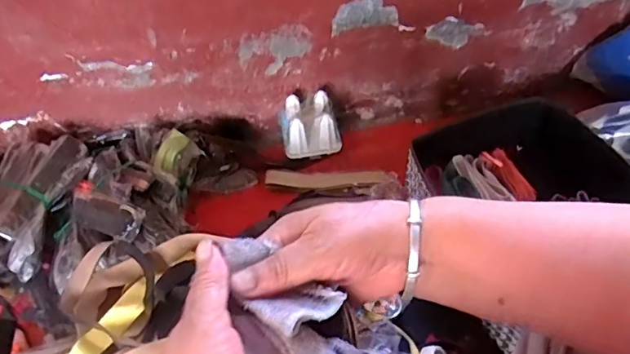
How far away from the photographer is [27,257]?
2.735 ft

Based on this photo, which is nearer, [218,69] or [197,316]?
[197,316]

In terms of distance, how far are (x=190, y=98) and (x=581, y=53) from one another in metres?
0.899

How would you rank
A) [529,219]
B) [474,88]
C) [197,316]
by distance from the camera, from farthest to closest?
[474,88] > [529,219] > [197,316]

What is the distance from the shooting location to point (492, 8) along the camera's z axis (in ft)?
3.492

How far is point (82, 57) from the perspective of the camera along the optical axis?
98.0cm

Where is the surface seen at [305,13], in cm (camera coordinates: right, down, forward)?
(-1.9, -32.3, 98.7)

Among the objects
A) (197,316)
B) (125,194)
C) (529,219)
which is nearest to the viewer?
(197,316)

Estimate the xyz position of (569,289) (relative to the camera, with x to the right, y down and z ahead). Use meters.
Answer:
(0.147, 0.065, 0.289)

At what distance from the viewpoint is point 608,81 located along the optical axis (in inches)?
43.53

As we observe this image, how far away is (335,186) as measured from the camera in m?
1.043

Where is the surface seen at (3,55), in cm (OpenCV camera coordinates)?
(-58.5, -22.9, 93.9)

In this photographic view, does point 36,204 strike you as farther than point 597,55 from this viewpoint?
No

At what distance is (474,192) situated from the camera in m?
0.905

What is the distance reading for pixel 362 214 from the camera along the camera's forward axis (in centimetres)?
30.4

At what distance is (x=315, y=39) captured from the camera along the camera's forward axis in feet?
3.405

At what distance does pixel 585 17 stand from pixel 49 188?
1.162m

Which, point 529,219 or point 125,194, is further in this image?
point 125,194

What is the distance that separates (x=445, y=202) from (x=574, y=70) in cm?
104.3

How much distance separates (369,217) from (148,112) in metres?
0.922

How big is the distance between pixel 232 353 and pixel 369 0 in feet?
2.863

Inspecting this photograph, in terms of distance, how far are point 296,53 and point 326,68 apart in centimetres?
7.8

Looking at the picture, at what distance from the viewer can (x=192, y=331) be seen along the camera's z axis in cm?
25.9
